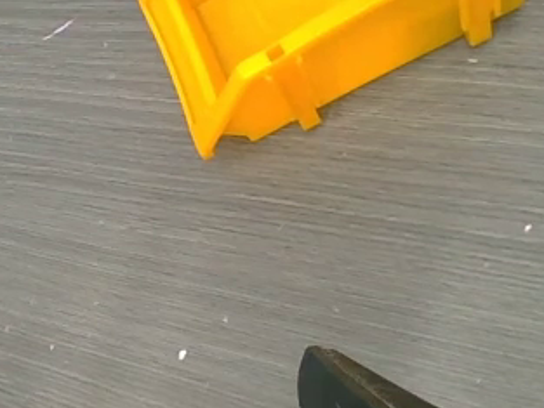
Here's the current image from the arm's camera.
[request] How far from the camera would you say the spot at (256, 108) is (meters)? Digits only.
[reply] 0.383
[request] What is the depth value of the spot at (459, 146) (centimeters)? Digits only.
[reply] 39.4
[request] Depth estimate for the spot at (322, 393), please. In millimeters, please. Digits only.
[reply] 138
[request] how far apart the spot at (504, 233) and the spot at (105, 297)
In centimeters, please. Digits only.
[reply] 20.3
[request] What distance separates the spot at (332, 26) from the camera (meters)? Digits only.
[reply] 0.344
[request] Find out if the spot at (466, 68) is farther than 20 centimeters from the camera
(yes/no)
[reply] yes
